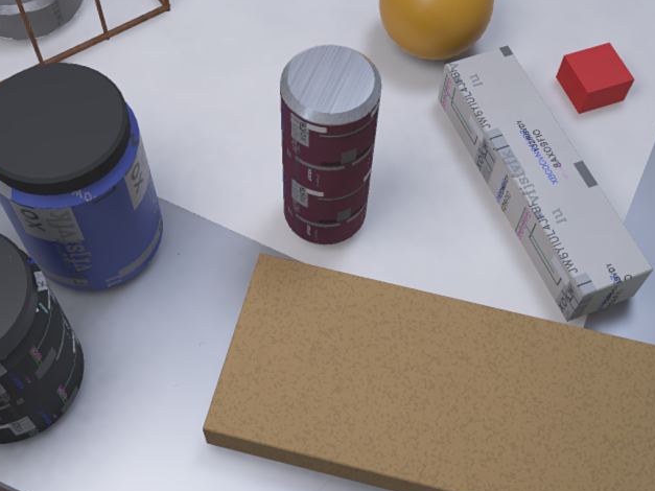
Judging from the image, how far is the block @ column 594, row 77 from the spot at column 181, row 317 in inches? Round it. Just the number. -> 13
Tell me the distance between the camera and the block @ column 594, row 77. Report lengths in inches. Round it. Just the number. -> 24
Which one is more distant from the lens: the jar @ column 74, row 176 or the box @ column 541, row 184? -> box
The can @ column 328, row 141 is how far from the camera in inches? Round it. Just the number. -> 18
